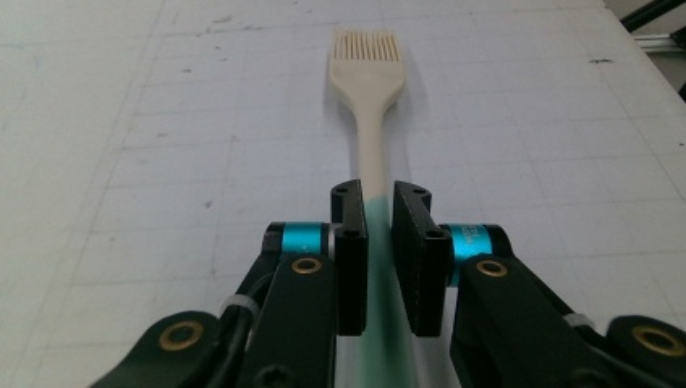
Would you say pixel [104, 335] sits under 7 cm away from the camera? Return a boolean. False
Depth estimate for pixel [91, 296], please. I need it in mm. 117 mm.
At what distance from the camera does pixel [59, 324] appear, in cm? 11.3 cm.
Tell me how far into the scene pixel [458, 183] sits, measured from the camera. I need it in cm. 13.4 cm.
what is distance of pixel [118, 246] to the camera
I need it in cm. 12.6 cm.
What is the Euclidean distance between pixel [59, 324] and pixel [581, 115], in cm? 21.1 cm.
